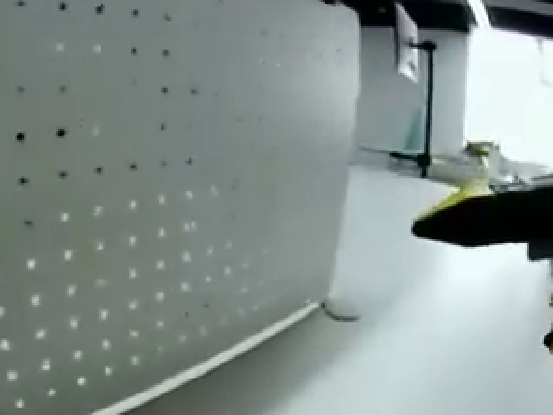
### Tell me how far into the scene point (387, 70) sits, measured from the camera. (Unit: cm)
Approx. 479.6 cm.

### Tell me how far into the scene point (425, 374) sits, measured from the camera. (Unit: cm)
Approx. 39.3 cm.

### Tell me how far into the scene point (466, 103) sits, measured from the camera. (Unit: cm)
Approx. 458.8 cm.

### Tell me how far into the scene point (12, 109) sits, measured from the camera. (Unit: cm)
Approx. 17.5 cm.

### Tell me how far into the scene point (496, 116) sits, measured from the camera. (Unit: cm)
Approx. 436.4 cm.

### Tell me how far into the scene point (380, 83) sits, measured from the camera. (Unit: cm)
Approx. 484.3 cm.

